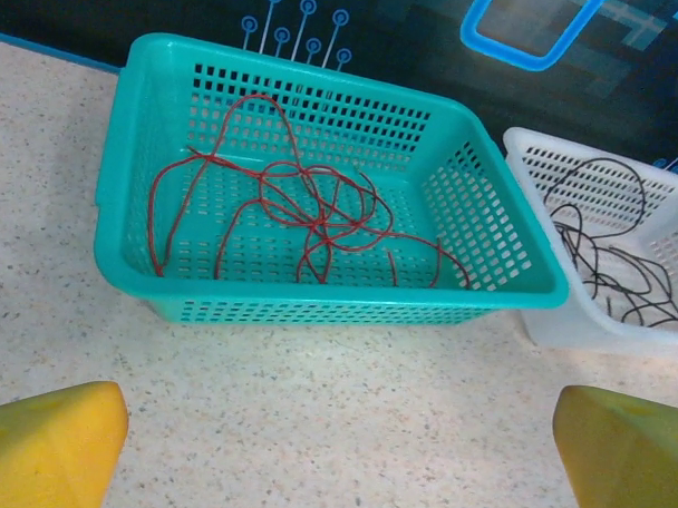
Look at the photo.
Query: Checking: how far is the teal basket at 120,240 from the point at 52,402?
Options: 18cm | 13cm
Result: 18cm
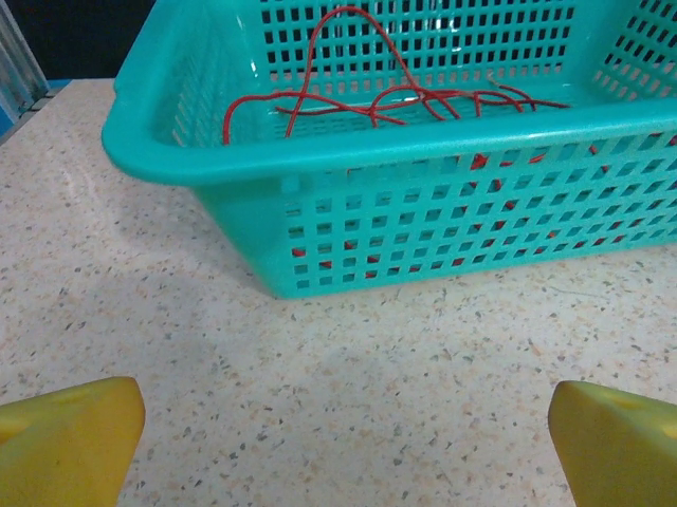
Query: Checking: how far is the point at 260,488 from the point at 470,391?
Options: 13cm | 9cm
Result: 9cm
